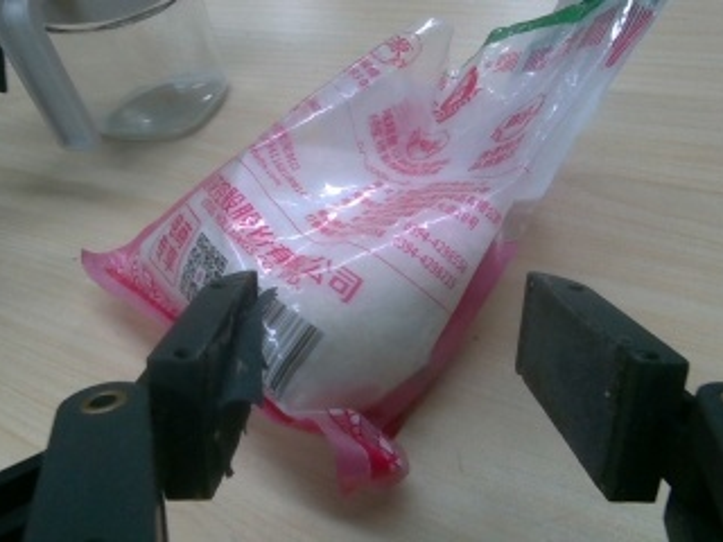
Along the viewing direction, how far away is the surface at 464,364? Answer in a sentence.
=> The surface at 464,364 appears at a camera distance of 165 millimetres.
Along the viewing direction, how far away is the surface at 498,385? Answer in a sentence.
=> The surface at 498,385 appears at a camera distance of 159 millimetres.
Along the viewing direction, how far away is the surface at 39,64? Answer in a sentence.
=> The surface at 39,64 appears at a camera distance of 209 millimetres.
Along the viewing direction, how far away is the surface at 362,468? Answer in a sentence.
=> The surface at 362,468 appears at a camera distance of 119 millimetres.
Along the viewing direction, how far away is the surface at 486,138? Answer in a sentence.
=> The surface at 486,138 appears at a camera distance of 165 millimetres.
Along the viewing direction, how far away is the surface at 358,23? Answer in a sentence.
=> The surface at 358,23 appears at a camera distance of 351 millimetres.
